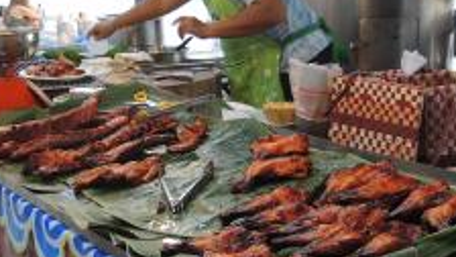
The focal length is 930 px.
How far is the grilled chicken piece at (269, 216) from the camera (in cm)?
266.6
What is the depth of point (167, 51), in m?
5.777
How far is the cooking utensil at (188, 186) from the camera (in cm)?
298.0
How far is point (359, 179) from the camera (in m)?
2.836
